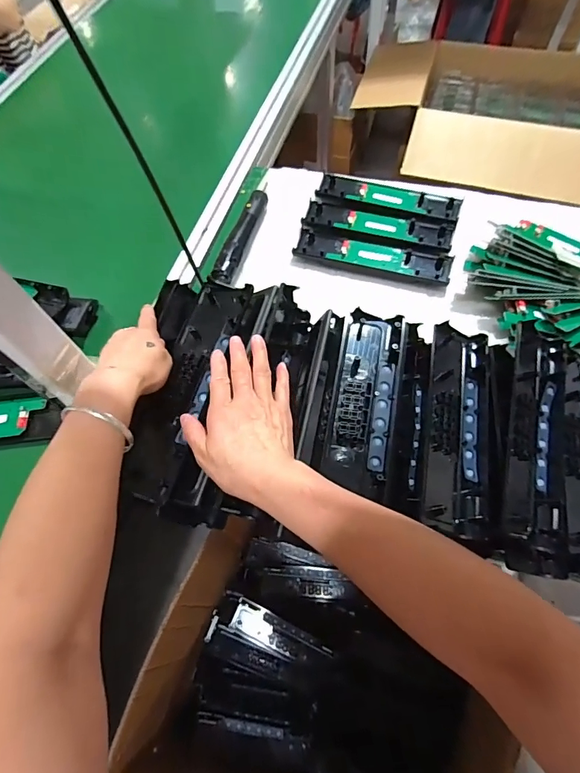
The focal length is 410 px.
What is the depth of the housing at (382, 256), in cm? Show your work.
Edges: (297, 243), (449, 273)
Real size across the line of sight ≈ 24.5 cm
Apparent size = √((449 - 297)² + (273 - 243)²) = 155 px
Distance from the camera = focal length × real size / apparent size = 410 × 24.5 / 155 = 64.8 cm
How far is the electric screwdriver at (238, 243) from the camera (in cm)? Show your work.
Edges: (261, 190), (218, 283)
Real size across the line of sight ≈ 16.7 cm
Apparent size = √((261 - 218)² + (283 - 190)²) = 102 px
Distance from the camera = focal length × real size / apparent size = 410 × 16.7 / 102 = 67.1 cm
